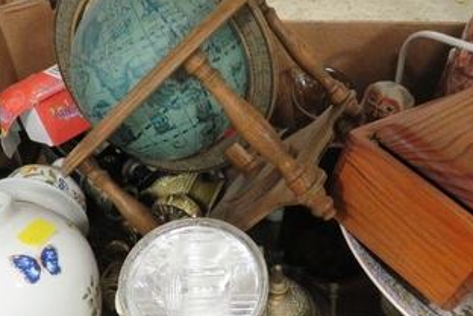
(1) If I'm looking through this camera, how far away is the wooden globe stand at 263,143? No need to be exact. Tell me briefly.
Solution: About 66 cm from the camera.
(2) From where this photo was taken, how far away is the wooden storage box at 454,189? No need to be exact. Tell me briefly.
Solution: 66 cm, roughly.
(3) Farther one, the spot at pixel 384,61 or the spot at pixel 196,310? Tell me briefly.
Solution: Farther: the spot at pixel 384,61
